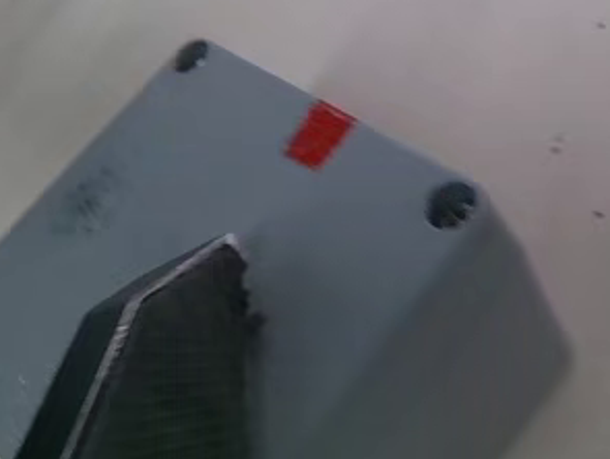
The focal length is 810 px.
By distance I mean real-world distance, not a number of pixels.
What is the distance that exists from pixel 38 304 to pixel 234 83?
1.81 inches

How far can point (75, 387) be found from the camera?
0.256 ft

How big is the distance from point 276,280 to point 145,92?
0.050m

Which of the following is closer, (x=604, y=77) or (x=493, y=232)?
(x=493, y=232)

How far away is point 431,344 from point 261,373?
0.022m

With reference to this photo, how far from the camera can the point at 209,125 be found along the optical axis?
13.0 centimetres

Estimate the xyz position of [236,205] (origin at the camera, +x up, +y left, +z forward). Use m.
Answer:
(0.004, 0.010, 0.120)

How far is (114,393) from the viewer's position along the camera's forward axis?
0.251 feet

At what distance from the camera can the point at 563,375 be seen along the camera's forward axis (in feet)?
0.436

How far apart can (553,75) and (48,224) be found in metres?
0.103

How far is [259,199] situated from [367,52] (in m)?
0.080

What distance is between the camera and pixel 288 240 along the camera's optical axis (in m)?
0.112

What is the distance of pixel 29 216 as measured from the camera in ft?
0.475

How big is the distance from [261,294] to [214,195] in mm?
20

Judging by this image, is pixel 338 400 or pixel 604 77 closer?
pixel 338 400

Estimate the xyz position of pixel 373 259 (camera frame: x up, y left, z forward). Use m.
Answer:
(-0.004, -0.009, 0.104)

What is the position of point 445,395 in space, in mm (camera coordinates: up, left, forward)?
(-23, -20, 114)

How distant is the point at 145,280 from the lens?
0.098 metres

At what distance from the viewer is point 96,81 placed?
248 millimetres

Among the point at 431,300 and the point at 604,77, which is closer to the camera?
the point at 431,300

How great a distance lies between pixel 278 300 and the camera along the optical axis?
10.9 cm
